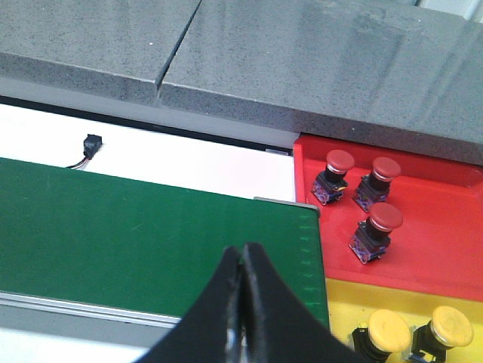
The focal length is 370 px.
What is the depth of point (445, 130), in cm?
55.6
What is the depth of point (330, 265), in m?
0.461
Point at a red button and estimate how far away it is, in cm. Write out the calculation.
Position in the image: (386, 217)
Edge pixels: (370, 217), (402, 217)
Apparent size = 402 - 370 = 32 px
True size ≈ 3.6 cm
Depth = focal length × true size / apparent size = 370 × 3.6 / 32 = 41.6 cm
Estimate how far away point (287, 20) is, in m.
0.776
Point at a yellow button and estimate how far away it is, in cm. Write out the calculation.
Position in the image: (389, 334)
Edge pixels: (368, 330), (409, 330)
Apparent size = 409 - 368 = 41 px
True size ≈ 3.7 cm
Depth = focal length × true size / apparent size = 370 × 3.7 / 41 = 33.4 cm
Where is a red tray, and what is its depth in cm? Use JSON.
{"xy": [433, 256], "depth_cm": 49.5}
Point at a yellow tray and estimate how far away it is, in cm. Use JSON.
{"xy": [352, 302], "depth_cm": 42.4}
